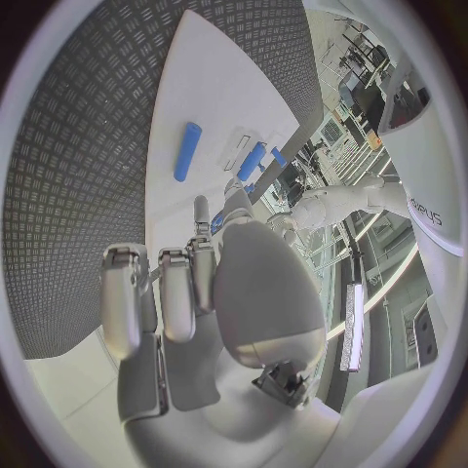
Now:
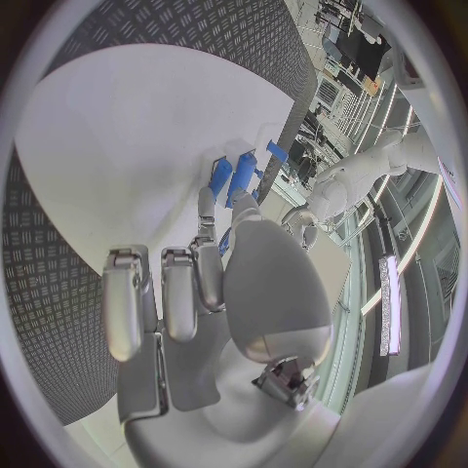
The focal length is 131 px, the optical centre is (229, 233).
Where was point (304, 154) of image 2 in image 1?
[297, 179]
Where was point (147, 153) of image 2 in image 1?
[218, 105]
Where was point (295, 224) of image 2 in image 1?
[279, 225]
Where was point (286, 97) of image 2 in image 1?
[293, 118]
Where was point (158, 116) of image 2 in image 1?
[231, 90]
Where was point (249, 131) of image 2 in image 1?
[264, 130]
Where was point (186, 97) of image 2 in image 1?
[245, 90]
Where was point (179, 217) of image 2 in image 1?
[207, 163]
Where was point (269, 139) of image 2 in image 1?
[274, 146]
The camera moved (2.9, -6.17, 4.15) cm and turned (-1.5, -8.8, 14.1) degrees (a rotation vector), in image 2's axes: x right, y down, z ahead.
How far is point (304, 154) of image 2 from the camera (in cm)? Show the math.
Same point in image 1: (297, 179)
Lens distortion: too large to triangulate
Estimated depth ≈ 143.1 cm
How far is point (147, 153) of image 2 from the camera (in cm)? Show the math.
Same point in image 1: (218, 105)
Lens distortion: too large to triangulate
Estimated depth ≈ 6.4 cm
